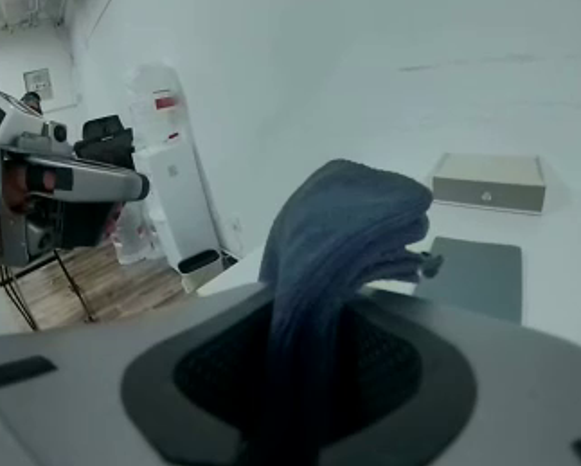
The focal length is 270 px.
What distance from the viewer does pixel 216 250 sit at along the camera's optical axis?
162.1cm

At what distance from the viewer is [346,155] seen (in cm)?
79.5

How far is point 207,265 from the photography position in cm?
152.2

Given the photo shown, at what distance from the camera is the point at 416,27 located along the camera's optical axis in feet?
1.518

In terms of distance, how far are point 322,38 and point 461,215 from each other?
0.589 metres

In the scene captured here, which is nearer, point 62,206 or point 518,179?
point 62,206

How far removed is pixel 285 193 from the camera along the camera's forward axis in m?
1.076

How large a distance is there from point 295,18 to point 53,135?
73.9 cm

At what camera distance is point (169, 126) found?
1301 millimetres

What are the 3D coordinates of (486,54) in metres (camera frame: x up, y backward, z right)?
(0.348, -0.404, 0.419)

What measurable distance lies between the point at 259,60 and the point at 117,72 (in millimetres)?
1772

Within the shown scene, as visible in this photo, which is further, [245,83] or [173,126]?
[173,126]

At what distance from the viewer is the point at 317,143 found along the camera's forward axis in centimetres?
84.1

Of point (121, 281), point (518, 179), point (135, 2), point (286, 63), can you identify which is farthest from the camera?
point (121, 281)

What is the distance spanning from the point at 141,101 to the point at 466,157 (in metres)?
1.407

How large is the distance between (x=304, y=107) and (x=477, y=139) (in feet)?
1.704

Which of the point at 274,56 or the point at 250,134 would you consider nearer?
the point at 274,56

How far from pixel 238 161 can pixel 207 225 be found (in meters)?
0.585

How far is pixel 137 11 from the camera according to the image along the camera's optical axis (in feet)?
3.942

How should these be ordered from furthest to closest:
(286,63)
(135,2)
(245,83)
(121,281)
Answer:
(121,281), (135,2), (245,83), (286,63)

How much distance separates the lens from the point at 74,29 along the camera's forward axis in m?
2.403

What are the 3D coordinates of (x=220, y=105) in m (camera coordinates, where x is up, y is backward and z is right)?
(0.543, -1.078, -0.317)

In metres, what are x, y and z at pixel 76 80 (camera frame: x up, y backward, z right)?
(2.056, -3.085, -3.326)
